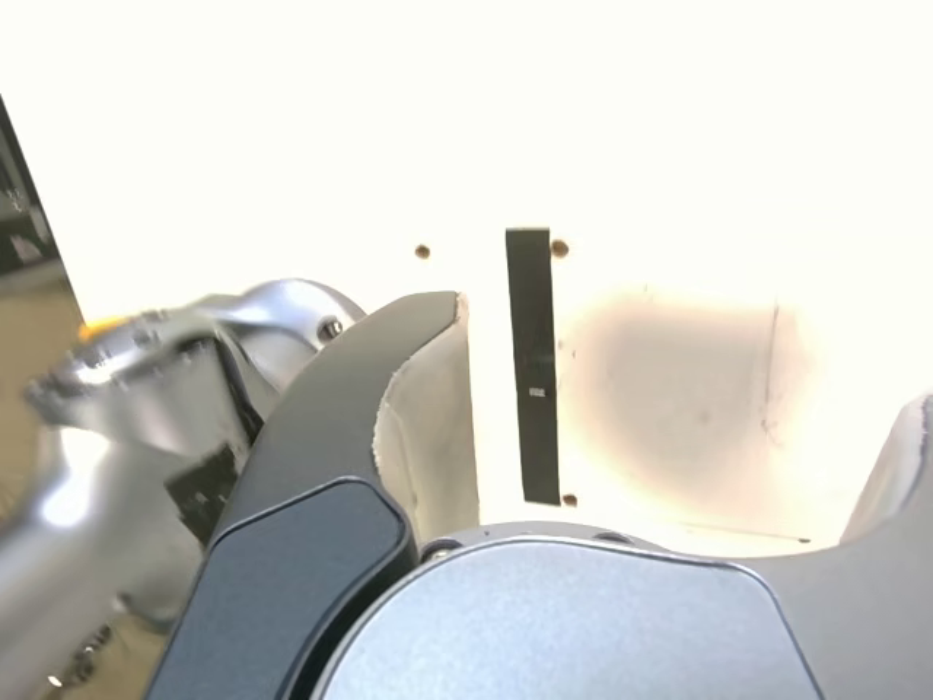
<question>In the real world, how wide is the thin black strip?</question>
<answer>0.019 meters</answer>
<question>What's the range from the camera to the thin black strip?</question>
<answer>0.277 meters</answer>
